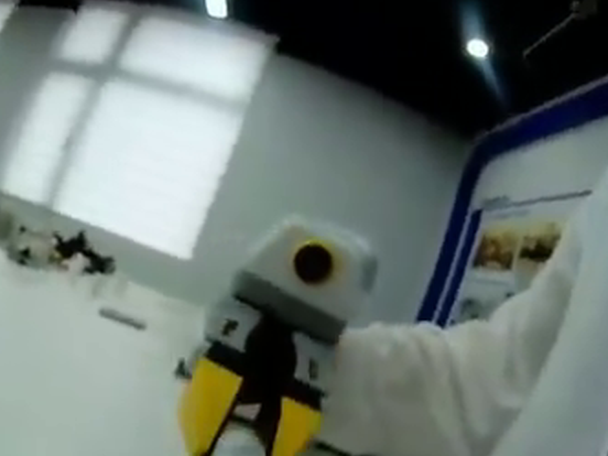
Q: Depth estimate for pixel x=152, y=119, please. Round it.
A: About 2.4 metres
Q: Depth estimate for pixel x=235, y=180, please. Round it.
A: About 2.5 metres
Q: Depth estimate for pixel x=438, y=156, please. Round it.
A: About 2.8 metres
Q: Depth estimate for pixel x=143, y=385, please. Round it.
A: About 0.8 metres
